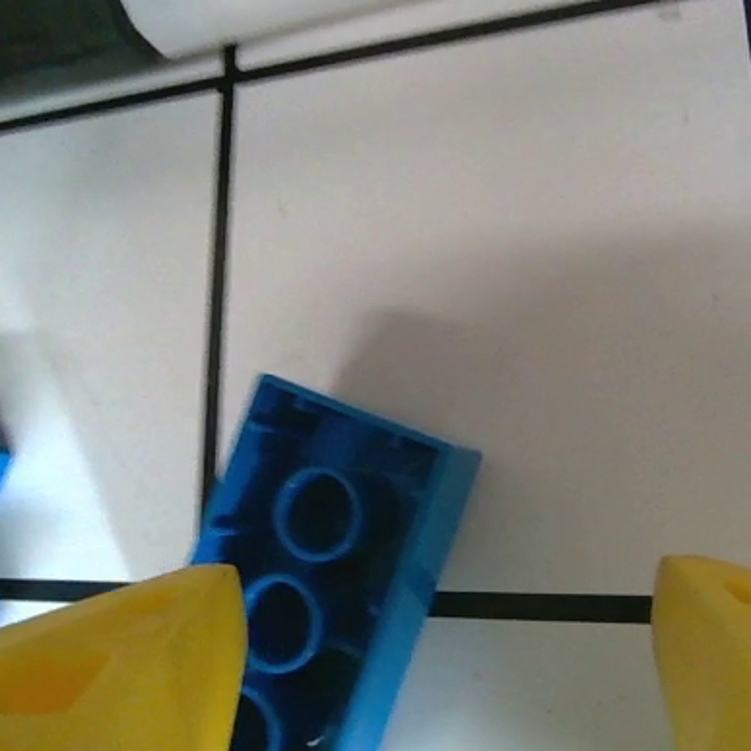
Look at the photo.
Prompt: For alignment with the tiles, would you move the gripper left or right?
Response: right

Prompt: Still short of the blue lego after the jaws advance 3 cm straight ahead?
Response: no

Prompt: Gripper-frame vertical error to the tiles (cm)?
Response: up by 1.5

